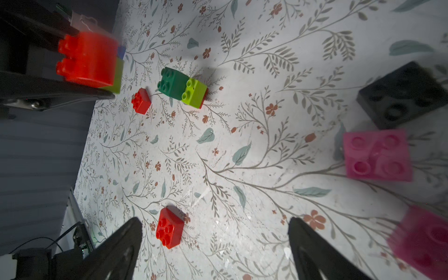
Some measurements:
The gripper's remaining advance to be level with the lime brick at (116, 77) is 7.8 cm.
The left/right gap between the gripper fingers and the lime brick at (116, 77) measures 8.7 cm left.
